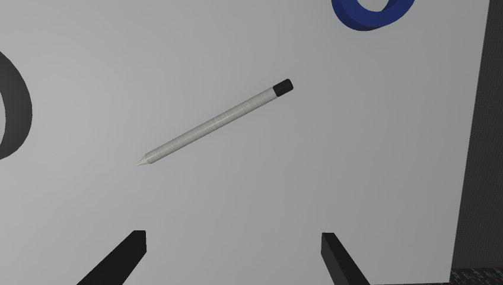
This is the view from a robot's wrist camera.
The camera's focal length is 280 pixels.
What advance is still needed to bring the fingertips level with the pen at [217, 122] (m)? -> 0.081 m.
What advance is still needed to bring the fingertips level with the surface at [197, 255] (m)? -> 0.103 m.
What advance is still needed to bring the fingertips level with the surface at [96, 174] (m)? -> 0.095 m.
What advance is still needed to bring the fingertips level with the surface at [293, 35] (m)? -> 0.083 m.
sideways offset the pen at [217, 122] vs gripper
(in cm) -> Left by 1.8 cm.
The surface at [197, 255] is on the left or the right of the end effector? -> Left.
